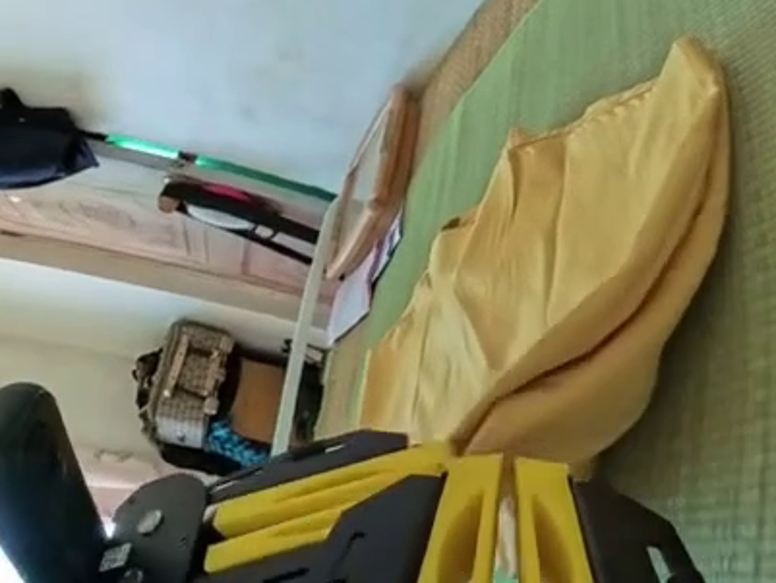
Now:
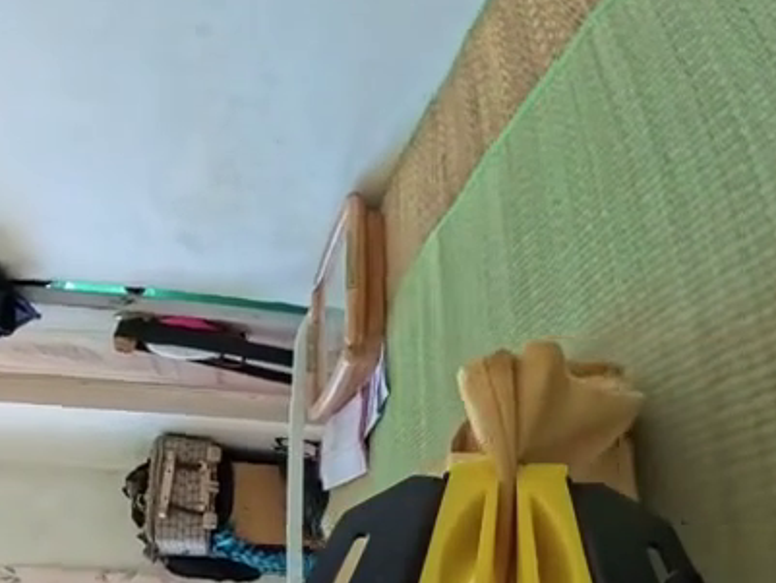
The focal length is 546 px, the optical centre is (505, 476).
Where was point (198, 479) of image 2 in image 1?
[207, 365]
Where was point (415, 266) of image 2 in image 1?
[440, 132]
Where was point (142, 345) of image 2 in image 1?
[183, 207]
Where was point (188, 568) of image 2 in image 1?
[181, 458]
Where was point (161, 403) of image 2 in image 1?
[184, 285]
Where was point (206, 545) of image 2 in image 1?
[202, 433]
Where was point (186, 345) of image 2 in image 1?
[224, 212]
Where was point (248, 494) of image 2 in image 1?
[250, 390]
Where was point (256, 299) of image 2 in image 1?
[294, 180]
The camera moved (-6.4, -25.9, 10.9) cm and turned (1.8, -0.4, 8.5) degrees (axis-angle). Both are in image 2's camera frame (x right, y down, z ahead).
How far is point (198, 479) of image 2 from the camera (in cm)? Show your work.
Match in image 1: (207, 365)
Lens distortion: too large to triangulate
Depth by eye ≈ 235.2 cm
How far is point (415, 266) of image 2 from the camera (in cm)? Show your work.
Match in image 1: (440, 132)
Lens distortion: too large to triangulate
Depth by eye ≈ 81.3 cm
